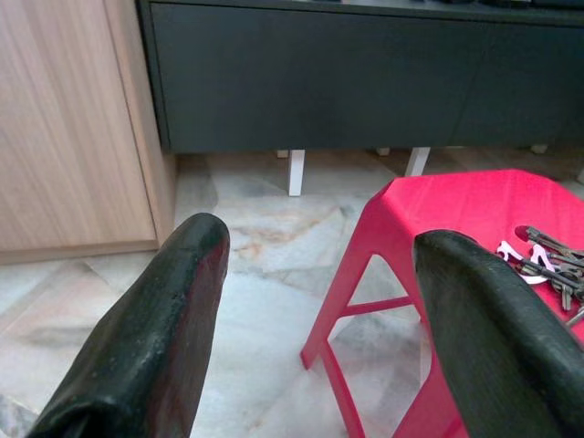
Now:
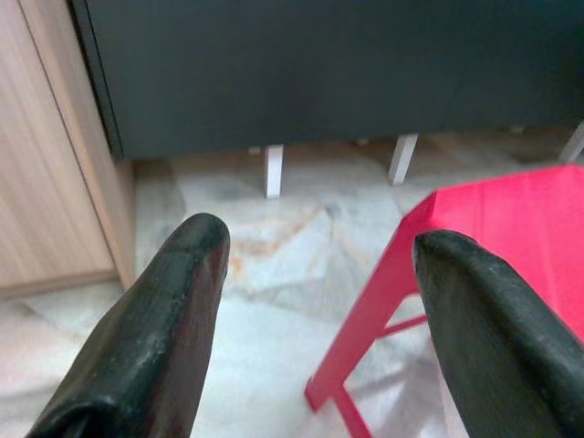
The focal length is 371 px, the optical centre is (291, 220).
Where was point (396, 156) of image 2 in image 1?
[410, 166]
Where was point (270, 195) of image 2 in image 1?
[292, 194]
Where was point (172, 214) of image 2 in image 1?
[206, 204]
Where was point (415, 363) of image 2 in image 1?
[402, 342]
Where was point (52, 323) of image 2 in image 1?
[104, 280]
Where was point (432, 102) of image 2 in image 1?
[439, 118]
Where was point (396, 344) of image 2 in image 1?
[386, 325]
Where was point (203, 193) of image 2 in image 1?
[234, 188]
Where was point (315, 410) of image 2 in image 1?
[307, 367]
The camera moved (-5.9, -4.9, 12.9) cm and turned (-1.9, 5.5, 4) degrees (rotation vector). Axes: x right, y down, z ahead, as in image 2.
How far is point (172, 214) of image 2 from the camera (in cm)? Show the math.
Match in image 1: (206, 204)
Lens distortion: small
Without the rotation = (206, 204) rotated by (1.9, -5.5, -4) degrees = (166, 198)
Parallax in y = 198 − 214 = -16 px
Pixels from centre = 198 − 220 = -22 px
Depth = (focal length × move down − pixels from centre × move ahead) / parallax = (371 × (-4.9) − (-22) × 12.9) / (-16) = (-1817.9 − (-283.8)) / (-16) = -1534.1 / (-16) = 95.9 cm
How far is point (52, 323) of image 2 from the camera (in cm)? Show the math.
Match in image 1: (104, 280)
Lens distortion: small
Without the rotation = (104, 280) rotated by (1.9, -5.5, -4) degrees = (63, 285)
Parallax in y = 285 − 323 = -38 px
Pixels from centre = 285 − 220 = 65 px
Depth = (focal length × move down − pixels from centre × move ahead) / parallax = (371 × (-4.9) − 65 × 12.9) / (-38) = (-1817.9 − 838.5) / (-38) = -2656.4 / (-38) = 69.9 cm
